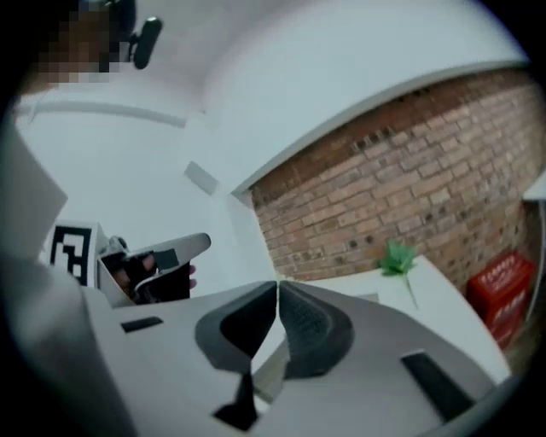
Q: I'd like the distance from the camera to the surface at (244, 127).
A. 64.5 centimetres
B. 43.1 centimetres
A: A
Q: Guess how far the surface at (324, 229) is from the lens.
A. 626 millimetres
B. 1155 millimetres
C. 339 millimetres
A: A
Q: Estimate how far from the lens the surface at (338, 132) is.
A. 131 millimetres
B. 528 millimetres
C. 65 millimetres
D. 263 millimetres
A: B
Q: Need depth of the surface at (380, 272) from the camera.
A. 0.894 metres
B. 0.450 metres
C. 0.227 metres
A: B
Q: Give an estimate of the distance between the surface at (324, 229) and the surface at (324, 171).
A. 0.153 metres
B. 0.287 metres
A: B
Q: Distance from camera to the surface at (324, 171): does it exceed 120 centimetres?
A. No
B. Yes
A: A
